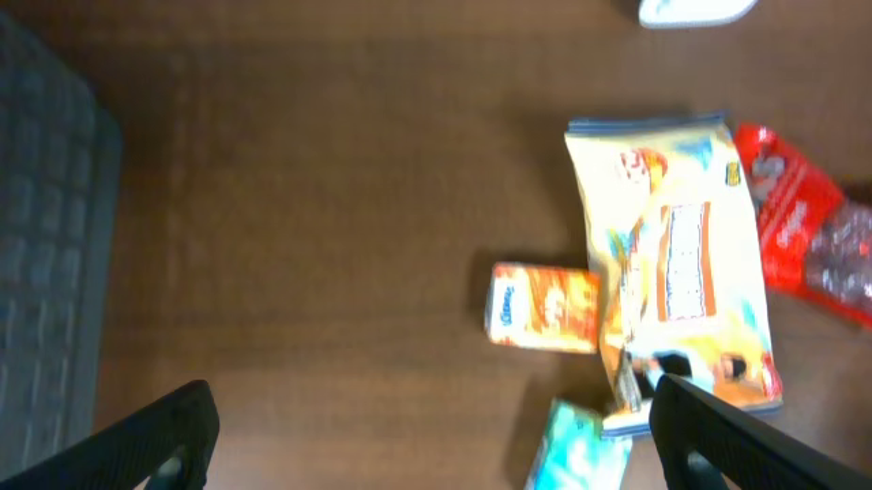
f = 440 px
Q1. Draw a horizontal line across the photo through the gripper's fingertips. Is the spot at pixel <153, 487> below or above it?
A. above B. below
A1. B. below

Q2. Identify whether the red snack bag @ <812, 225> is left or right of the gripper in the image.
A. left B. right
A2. B. right

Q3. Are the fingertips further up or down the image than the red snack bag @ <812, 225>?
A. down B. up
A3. A. down

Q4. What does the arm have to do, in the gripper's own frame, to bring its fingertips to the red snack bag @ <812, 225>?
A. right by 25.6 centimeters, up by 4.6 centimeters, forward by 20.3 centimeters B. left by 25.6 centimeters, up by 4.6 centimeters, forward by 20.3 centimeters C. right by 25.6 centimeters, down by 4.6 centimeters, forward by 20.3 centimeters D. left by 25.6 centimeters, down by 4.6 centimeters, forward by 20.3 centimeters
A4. C. right by 25.6 centimeters, down by 4.6 centimeters, forward by 20.3 centimeters

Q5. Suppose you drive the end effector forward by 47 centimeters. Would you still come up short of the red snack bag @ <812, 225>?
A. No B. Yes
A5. A. No

